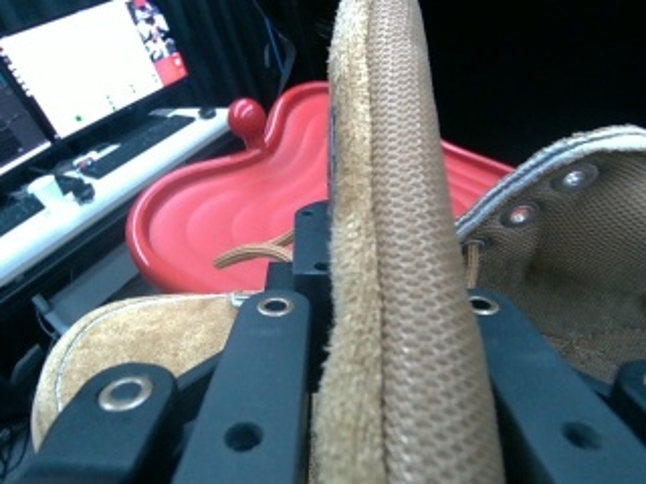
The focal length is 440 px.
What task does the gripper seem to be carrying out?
It seems to be handling a tan shoe, perhaps working on its tongue or laces.
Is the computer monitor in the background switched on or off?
Switched on
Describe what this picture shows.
A dark gripper is up close to a tan shoe-like item with metal eyelets and a lace, with a red, curved, tray-like object behind it and a white desk with computer screens in the background.
The keyboard seen at [19, 214] is how far from the camera? (in meters) A rough figure will do.
Around 1.3 meters.
Of the spot at pixel [11, 172] and the spot at pixel [15, 372], is the latter farther from the camera?
Yes.
